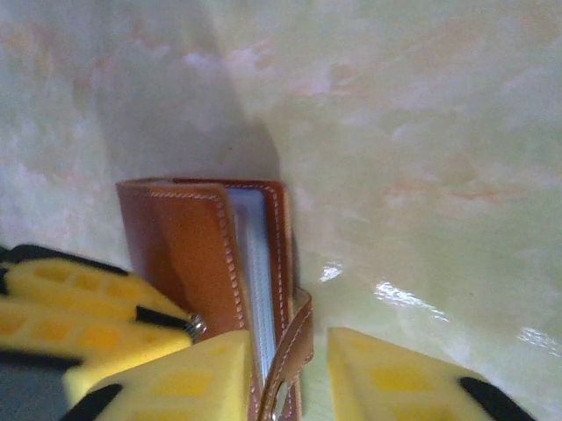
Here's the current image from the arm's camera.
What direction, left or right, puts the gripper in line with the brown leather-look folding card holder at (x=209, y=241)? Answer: Left.
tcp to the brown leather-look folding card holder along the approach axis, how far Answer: 2.9 cm forward.
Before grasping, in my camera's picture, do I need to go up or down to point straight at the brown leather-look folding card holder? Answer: Up, in its own frame.
